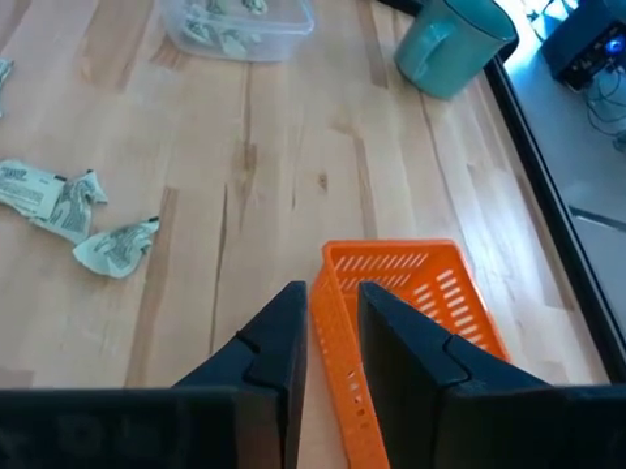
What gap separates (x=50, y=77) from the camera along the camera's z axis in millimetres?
306

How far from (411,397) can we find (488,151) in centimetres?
49.0

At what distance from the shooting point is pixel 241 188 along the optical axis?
0.327 m

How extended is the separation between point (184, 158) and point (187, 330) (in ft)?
0.441

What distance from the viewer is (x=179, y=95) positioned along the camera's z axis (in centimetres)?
35.1

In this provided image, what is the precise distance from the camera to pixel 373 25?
1.841 feet

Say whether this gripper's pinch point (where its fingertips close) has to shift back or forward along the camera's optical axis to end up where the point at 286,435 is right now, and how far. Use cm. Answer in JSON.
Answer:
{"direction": "back", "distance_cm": 4.9}

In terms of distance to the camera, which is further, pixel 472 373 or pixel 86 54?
pixel 86 54

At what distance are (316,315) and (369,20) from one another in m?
0.446

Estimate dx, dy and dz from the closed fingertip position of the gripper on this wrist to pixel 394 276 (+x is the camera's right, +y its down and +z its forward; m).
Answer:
(0.052, 0.013, 0.204)

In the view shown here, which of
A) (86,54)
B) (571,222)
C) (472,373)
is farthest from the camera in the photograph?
(571,222)

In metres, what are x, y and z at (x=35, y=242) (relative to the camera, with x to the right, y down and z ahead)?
(-0.162, 0.005, 0.242)

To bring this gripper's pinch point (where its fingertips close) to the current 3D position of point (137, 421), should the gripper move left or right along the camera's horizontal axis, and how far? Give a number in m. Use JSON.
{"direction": "left", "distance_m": 0.022}

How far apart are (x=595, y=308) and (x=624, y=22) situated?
3.399 m

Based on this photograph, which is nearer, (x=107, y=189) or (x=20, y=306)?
(x=20, y=306)

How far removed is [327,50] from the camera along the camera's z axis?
0.482 metres

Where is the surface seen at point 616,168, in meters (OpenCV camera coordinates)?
(1.962, -0.426, 2.781)

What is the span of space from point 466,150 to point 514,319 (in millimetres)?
206

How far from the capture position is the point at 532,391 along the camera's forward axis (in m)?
0.045

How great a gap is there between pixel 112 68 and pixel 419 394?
0.357m

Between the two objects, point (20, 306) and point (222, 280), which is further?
point (222, 280)

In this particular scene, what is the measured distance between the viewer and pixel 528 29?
3.540 metres

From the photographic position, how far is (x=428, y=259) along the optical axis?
0.310m

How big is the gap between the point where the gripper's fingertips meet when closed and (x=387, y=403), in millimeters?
28

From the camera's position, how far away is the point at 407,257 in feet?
0.978

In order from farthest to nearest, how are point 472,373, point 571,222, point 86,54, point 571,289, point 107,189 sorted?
point 571,222, point 571,289, point 86,54, point 107,189, point 472,373

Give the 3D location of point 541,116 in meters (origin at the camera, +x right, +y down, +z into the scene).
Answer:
(1.468, -0.757, 2.749)
